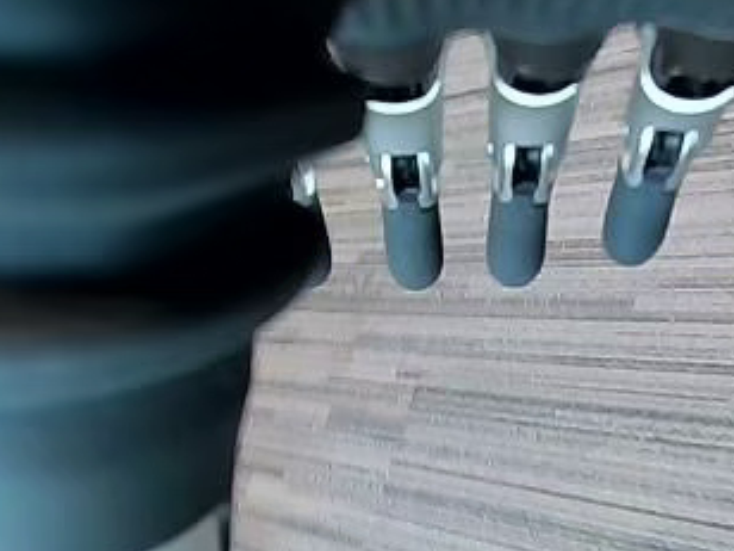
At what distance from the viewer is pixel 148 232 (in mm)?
48

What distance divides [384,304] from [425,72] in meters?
0.84

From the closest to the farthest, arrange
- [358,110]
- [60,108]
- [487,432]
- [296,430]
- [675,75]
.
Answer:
[60,108], [358,110], [675,75], [487,432], [296,430]

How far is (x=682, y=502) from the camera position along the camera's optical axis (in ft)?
2.04

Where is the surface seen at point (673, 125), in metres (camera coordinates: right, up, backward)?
(0.053, 0.025, -0.136)

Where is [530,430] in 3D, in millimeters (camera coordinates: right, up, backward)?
(166, -155, -739)

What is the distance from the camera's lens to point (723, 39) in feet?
0.31

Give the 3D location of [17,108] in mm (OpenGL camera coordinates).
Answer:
(-18, 9, -42)

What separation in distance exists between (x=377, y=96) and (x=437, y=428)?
0.73 meters

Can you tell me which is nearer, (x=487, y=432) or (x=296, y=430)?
(x=487, y=432)

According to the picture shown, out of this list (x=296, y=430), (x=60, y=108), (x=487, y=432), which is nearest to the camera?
(x=60, y=108)

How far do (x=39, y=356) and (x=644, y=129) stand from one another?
0.405 ft

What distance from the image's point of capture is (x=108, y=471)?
5.2 centimetres

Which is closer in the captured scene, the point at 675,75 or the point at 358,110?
the point at 358,110

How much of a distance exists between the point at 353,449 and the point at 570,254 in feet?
1.06

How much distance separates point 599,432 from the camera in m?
0.70

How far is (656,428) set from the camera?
669 millimetres

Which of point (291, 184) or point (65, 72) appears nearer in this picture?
point (65, 72)

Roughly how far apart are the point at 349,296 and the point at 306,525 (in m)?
0.30

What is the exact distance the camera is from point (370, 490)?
0.81m

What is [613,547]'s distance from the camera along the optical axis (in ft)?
2.07

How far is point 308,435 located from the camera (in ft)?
2.97

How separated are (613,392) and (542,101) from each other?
24.50 inches
